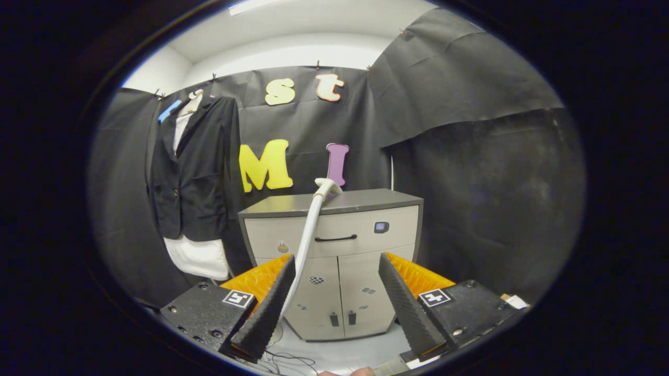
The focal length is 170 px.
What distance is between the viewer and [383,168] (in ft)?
3.329

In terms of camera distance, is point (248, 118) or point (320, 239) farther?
point (248, 118)

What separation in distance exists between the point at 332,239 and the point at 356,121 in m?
0.878

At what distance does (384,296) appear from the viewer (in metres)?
0.510

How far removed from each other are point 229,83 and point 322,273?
56.01 inches

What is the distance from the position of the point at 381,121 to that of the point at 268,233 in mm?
884

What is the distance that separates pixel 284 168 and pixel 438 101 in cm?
85.7

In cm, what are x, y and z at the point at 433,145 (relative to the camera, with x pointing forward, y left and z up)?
(62.7, -40.8, 22.5)

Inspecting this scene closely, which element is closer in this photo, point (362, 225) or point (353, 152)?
point (362, 225)

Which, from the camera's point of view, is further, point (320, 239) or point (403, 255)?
point (403, 255)

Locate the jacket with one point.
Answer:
(193, 166)

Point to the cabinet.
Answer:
(366, 201)

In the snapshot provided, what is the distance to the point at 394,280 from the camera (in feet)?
0.335

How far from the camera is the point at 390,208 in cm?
45.6

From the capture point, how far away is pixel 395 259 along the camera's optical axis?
0.130 meters

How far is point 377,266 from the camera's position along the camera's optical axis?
1.575ft

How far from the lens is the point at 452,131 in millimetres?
496

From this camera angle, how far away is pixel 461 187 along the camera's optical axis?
505 mm

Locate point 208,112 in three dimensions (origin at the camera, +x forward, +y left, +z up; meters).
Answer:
(0.414, 0.491, 0.337)
